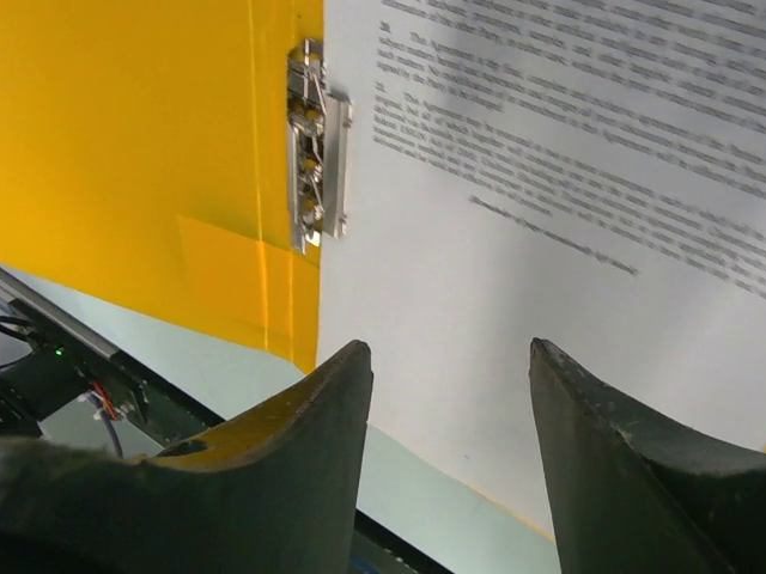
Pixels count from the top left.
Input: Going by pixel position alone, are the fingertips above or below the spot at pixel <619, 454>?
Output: above
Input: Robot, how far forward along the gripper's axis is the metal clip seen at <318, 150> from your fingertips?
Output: ~0.107 m
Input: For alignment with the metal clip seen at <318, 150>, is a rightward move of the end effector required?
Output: no
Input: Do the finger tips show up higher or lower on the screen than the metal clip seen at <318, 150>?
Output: lower
